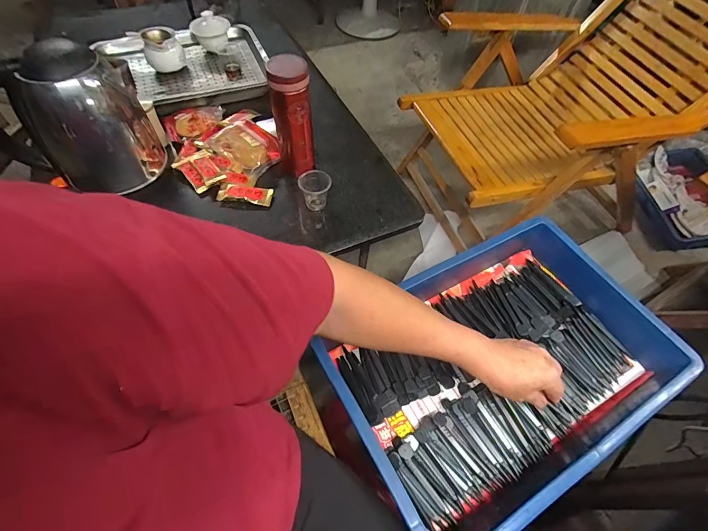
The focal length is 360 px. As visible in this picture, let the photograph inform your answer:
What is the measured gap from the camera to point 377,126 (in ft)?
5.155

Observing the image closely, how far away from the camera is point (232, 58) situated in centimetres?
73.3

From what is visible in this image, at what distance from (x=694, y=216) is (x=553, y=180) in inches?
31.68

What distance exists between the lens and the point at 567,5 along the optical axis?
122.6 centimetres

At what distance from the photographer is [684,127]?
2.723 feet

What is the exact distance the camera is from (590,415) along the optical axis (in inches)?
18.90

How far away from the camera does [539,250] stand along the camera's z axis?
1.972 feet

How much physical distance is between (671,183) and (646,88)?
1.780 ft

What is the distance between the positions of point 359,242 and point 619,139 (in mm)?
616

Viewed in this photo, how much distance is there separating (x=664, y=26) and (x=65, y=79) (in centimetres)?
141.5

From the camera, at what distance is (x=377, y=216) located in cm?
60.7

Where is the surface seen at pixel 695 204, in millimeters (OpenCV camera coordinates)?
(1267, -229, 1328)

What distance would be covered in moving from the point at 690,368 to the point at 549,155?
2.598ft

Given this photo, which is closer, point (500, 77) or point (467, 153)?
point (467, 153)

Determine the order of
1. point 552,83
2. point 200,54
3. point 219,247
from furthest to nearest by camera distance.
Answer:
point 552,83, point 200,54, point 219,247

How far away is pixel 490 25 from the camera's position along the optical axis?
101.1 cm

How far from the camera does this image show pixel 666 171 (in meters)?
1.381

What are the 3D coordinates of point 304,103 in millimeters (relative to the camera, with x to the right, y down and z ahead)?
(-72, -237, 522)

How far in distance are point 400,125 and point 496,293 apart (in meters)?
1.189

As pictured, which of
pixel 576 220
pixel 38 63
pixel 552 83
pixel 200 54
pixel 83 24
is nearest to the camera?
pixel 38 63

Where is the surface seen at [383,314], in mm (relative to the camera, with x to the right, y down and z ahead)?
(26, 44, 322)

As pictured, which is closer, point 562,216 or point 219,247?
point 219,247

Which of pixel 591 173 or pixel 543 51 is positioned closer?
pixel 591 173
